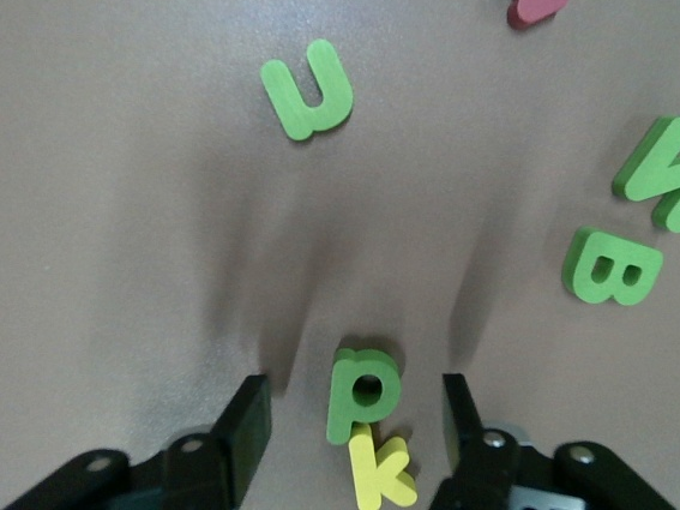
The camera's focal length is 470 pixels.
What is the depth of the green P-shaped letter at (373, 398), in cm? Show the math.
Actual size ~ 2.4 cm
Endpoints: (330, 394), (398, 401)
Size in pixels = sqrt((398 - 330)**2 + (401 - 394)**2) = 68 px
Distance = focal length * actual size / size in pixels = 470 * 2.4 / 68 = 16.6 cm
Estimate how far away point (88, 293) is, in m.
0.146
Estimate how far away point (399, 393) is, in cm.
15.9
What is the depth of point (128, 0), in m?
0.130
